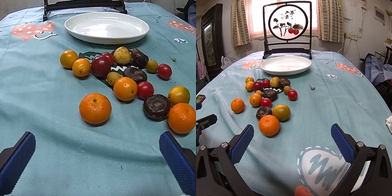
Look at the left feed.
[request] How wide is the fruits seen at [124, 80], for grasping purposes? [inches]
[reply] 1.5 inches
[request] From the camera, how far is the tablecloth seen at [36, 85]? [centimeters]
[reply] 27.2 centimeters
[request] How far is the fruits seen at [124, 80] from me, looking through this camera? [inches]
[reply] 9.2 inches
